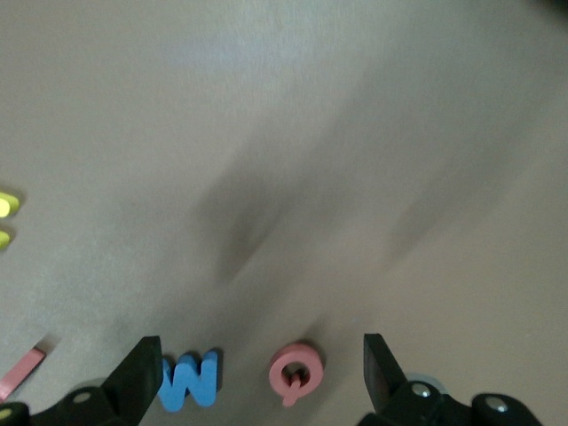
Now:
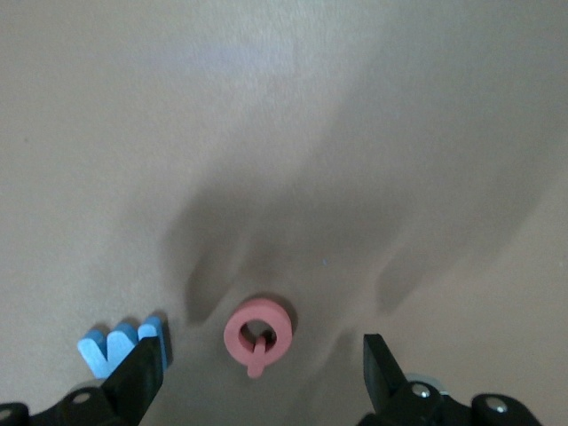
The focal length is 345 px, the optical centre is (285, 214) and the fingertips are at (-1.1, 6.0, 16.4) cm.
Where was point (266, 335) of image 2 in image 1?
[299, 372]
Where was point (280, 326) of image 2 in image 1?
[314, 367]
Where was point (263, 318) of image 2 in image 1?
[299, 360]
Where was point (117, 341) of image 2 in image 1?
[183, 371]
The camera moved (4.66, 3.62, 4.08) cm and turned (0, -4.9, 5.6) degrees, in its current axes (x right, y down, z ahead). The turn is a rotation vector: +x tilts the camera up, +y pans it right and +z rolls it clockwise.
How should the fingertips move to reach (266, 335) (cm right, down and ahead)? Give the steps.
In image 1: (299, 372)
Lens distortion: small
With the camera's turn undone = (299, 372) rotated by (0, 4.9, -5.6) degrees = (344, 370)
Shift in x = 344 − 266 = 78 px
Pixels from centre = 344 − 285 = 59 px
Depth = (focal length × move right − pixels from centre × move ahead) / shift = (345 × 4.66 − 59 × 4.08) / 78 = (1607.7 − 240.72) / 78 = 1366.98 / 78 = 17.5 cm
Right of the camera = (x − centre x) × depth / focal length = (266 − 285) × 17.5 / 345 = -1.0 cm
Down from the camera = (y − centre y) × depth / focal length = (335 − 214) × 17.5 / 345 = 6.1 cm
From the fingertips = (right, down, depth) − fingertips = (-1.0, 6.1, 17.5) − (-1.1, 6.0, 16.4) = (0.1, 0.1, 1.1) cm
Between the fingers? maybe
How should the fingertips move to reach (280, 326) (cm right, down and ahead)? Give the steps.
In image 1: (314, 367)
Lens distortion: small
With the camera's turn undone = (314, 367) rotated by (0, 4.9, -5.6) degrees = (359, 364)
Shift in x = 359 − 280 = 79 px
Pixels from centre = 359 − 285 = 74 px
Depth = (focal length × move right − pixels from centre × move ahead) / shift = (345 × 4.66 − 74 × 4.08) / 79 = (1607.7 − 301.92) / 79 = 1305.78 / 79 = 16.5 cm
Right of the camera = (x − centre x) × depth / focal length = (280 − 285) × 16.5 / 345 = -0.2 cm
Down from the camera = (y − centre y) × depth / focal length = (326 − 214) × 16.5 / 345 = 5.4 cm
From the fingertips = (right, down, depth) − fingertips = (-0.2, 5.4, 16.5) − (-1.1, 6.0, 16.4) = (0.9, -0.6, 0.1) cm
Between the fingers? yes
